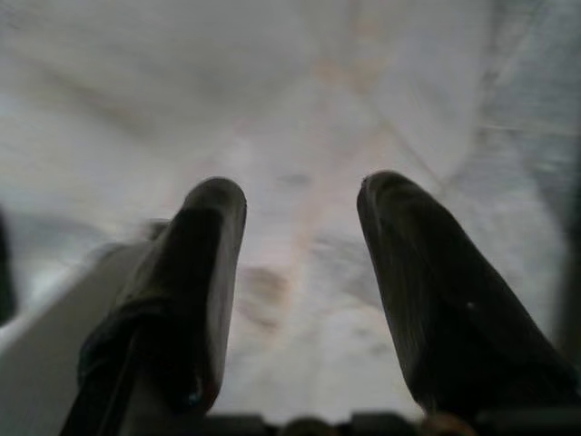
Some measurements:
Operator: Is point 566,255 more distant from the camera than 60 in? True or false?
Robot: false
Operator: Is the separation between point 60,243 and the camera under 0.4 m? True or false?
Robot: false
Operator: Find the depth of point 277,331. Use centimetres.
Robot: 67.5 cm
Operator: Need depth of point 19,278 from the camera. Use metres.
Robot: 0.579 m
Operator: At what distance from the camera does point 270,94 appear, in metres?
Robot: 0.610 m
